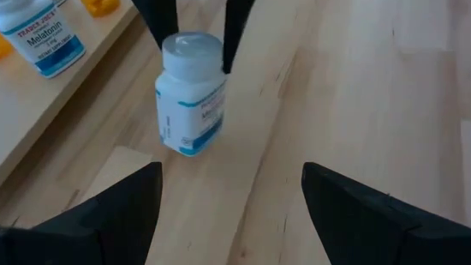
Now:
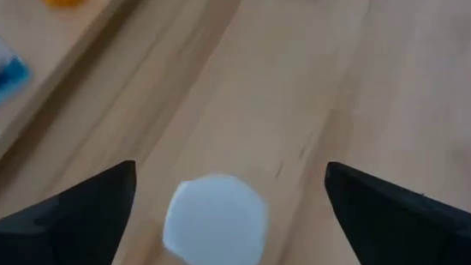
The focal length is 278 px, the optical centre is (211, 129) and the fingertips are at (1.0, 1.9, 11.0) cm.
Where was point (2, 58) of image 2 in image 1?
[68, 34]
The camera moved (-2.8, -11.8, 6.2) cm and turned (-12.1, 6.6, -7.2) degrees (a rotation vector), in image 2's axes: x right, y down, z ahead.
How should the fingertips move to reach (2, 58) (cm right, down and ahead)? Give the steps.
Match in image 1: (68, 34)
Lens distortion: small
Corrected for the turn = (68, 34) rotated by (12.1, -6.6, 7.2) degrees = (25, -72)
Disparity in y = -72 - 58 = -130 px
Pixels from centre = -72 - 129 = -201 px
Depth = (focal length × move down - pixels from centre × move ahead) / disparity = (278 × (-11.8) - (-201) × 6.2) / (-130) = (-3280.4 - (-1246.2)) / (-130) = -2034.2 / (-130) = 15.6 cm
Right of the camera ≈ -11.9 cm
Down from the camera ≈ -4.0 cm
From the fingertips = (right, down, depth) - fingertips = (-11.9, -4.0, 15.6) - (1.0, 1.9, 11.0) = (-12.9, -5.9, 4.6) cm
If I closed now, would that point be between the fingertips? no
